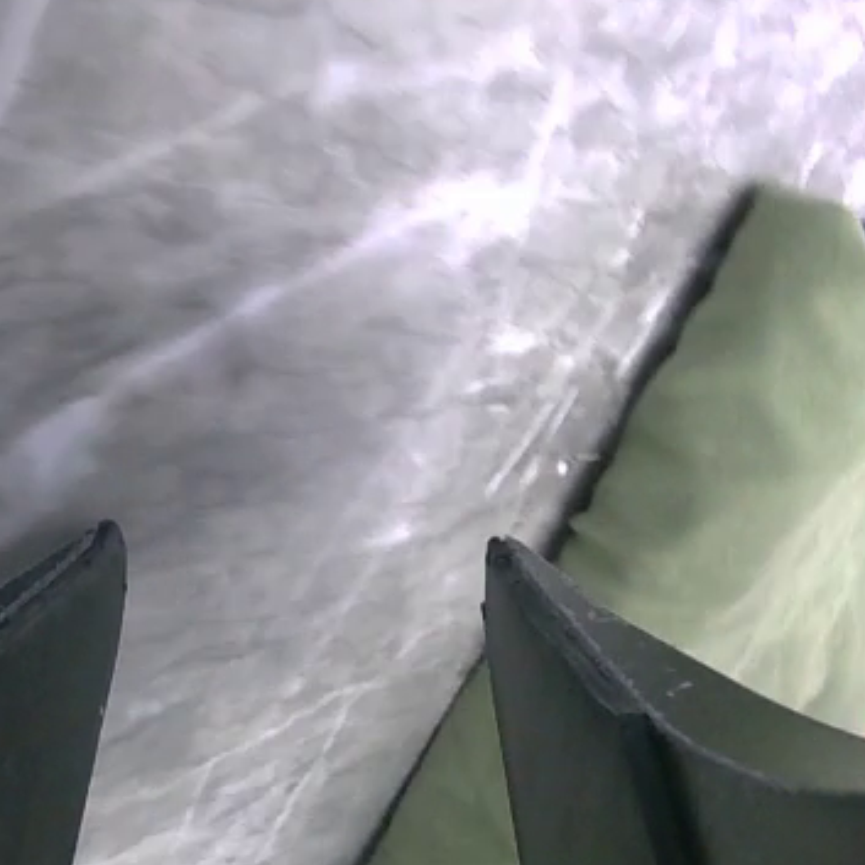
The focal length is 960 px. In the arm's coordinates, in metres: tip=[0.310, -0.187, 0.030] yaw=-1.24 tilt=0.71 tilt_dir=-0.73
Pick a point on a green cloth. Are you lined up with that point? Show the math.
Green cloth: at (824, 439)
Going straight down, the gripper lands at: (234, 492)
Gap right in the image ≈ 0.114 m
Gap up in the image ≈ -0.010 m (measured parallel to the ground, though from here the point appears above the landing spot)
Image right, in the arm's axes = (cos(yaw), sin(yaw)) = (cos(-1.24), sin(-1.24)) = (0.325, -0.946)
Image up, in the arm's axes = (-sin(yaw), cos(yaw)) = (0.946, 0.325)
Move = gap right × image right + gap up × image up = 0.114 × (0.325, -0.946) + (-0.010) × (0.946, 0.325) = (0.028, -0.111) m
Goal = tip + move = (0.310, -0.187) + (0.028, -0.111) = (0.338, -0.298) m
Length of the move = √(0.028² + (-0.111)²) = 0.114 m
Lined up (within 0.02 m)? 0.114 ≥ 0.02, so no
